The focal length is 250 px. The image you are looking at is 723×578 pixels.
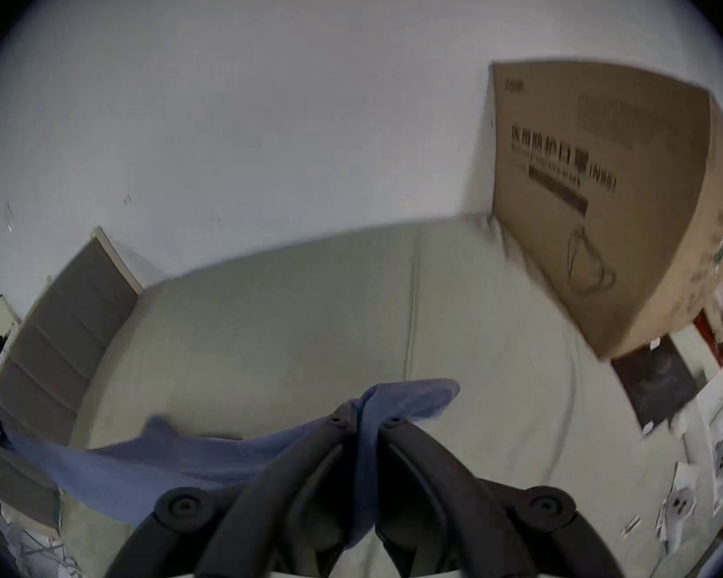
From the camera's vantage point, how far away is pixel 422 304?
0.50 meters

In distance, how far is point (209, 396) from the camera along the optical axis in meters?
0.41

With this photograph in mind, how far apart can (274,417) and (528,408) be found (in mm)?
411

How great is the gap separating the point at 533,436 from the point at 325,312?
455mm

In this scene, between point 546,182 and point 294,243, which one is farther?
point 294,243

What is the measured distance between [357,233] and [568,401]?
2.248 ft

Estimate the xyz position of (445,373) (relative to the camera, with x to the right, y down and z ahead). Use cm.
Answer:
(13.8, 13.7, 37.6)

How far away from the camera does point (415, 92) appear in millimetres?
533

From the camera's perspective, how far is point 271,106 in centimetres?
53.7

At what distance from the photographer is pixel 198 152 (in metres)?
0.59

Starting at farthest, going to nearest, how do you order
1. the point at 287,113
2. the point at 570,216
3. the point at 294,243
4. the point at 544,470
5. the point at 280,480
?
the point at 294,243 → the point at 287,113 → the point at 570,216 → the point at 544,470 → the point at 280,480

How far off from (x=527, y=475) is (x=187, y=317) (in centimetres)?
86.7

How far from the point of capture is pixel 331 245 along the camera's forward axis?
0.74m

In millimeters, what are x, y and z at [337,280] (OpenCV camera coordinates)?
(-60, -21, 608)

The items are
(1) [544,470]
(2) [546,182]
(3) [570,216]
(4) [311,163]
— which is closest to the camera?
(1) [544,470]

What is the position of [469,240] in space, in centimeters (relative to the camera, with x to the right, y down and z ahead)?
(29.4, -13.5, 63.9)

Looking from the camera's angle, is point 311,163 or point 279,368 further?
point 311,163

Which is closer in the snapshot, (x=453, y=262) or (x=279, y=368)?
(x=279, y=368)

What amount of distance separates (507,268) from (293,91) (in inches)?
27.93

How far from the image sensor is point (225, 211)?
2.413 feet

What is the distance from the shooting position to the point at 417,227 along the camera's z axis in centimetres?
73.3

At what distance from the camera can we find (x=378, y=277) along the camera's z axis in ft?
1.93

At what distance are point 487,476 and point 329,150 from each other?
2.623 ft
